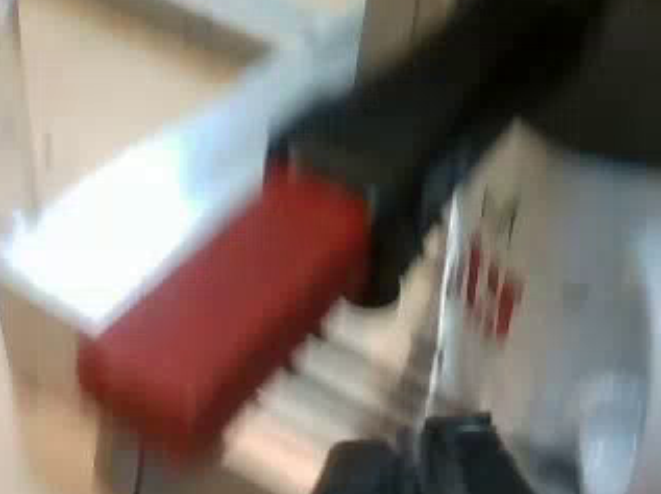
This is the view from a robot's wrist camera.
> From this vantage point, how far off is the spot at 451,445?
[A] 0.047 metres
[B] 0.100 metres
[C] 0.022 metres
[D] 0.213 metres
B
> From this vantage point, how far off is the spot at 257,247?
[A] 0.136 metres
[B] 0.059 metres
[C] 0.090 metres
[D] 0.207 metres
D
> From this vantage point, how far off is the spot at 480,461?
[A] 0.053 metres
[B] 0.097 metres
B
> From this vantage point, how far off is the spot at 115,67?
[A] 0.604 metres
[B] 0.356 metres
A
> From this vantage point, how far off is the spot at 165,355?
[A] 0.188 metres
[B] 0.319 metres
A
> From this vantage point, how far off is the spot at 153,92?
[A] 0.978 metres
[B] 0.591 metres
B
